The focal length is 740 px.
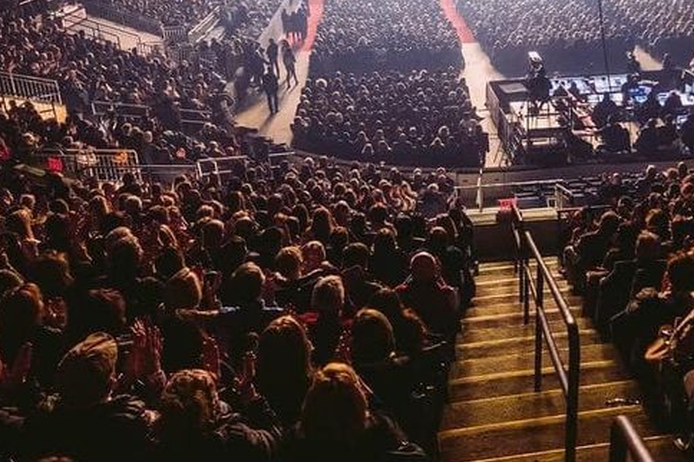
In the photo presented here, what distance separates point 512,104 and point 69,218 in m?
13.7

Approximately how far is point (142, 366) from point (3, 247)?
2958 millimetres

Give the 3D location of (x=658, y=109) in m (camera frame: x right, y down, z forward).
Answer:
(6.97, -2.66, 15.33)

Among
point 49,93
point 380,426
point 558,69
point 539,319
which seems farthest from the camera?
point 558,69

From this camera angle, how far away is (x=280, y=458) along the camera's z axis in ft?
9.96

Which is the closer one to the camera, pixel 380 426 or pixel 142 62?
pixel 380 426

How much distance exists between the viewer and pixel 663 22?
75.5 feet

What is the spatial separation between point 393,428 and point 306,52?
2911 centimetres

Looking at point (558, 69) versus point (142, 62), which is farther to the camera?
point (558, 69)

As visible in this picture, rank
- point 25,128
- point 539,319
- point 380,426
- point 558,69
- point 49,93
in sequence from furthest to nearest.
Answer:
point 558,69
point 49,93
point 25,128
point 539,319
point 380,426

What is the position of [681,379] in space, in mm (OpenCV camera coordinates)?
(1825, 796, 3931)

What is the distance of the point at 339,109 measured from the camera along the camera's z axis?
1604cm

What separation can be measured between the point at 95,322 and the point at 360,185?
638 cm

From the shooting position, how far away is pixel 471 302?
738cm

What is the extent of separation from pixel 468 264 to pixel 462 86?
11.5 meters

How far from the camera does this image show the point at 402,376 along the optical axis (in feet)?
12.7

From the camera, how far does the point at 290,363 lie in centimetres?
332

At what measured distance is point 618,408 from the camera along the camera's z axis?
4901mm

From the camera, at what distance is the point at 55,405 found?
340cm

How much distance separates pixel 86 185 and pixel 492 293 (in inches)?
238

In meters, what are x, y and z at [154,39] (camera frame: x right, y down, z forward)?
(-5.84, -6.15, 24.03)

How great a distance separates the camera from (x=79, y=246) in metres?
6.50
